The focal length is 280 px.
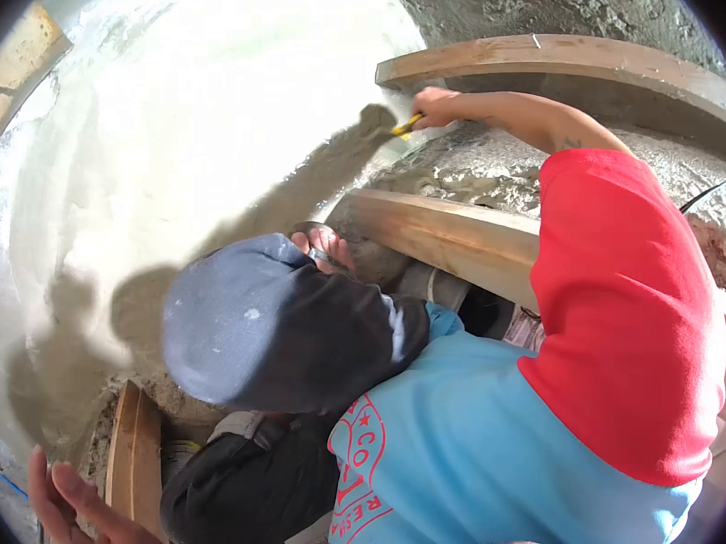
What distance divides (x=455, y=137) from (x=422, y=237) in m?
0.345

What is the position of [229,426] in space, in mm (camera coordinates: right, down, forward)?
(-172, 197, 289)

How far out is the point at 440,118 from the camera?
0.425 metres

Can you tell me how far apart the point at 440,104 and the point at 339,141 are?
0.805 feet

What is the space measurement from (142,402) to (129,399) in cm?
4.1

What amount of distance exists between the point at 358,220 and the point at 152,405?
66.0 cm

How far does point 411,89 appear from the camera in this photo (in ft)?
1.932

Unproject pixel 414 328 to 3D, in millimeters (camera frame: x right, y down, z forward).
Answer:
(66, 71, 344)

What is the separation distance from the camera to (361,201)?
1.846 ft

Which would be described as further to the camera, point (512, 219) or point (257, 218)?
point (257, 218)

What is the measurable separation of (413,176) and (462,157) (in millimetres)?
104

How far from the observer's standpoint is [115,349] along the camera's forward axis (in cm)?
42.0

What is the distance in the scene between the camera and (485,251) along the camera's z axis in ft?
1.092

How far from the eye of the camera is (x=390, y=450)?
17.8cm

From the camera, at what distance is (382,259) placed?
2.054 feet

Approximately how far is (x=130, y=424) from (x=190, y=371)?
472 mm

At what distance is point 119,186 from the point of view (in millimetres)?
435

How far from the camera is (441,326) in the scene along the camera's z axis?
0.418 m

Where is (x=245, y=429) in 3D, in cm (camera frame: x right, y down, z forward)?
(-14.3, 19.2, 28.0)
